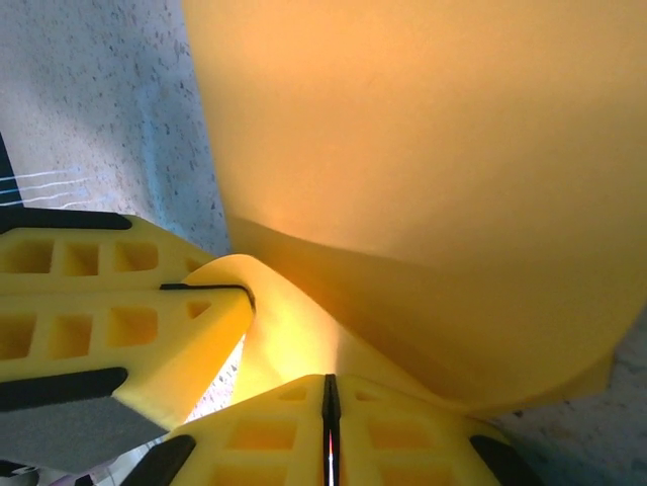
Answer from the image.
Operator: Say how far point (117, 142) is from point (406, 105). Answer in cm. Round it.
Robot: Estimated: 15 cm.
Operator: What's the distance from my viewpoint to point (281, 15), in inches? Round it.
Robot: It's about 3 in away.
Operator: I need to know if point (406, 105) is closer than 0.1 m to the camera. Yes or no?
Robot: yes
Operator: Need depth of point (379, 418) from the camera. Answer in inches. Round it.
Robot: Depth: 3 in.
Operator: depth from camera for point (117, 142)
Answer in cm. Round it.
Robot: It's about 17 cm away.
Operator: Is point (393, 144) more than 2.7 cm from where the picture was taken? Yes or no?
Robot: yes
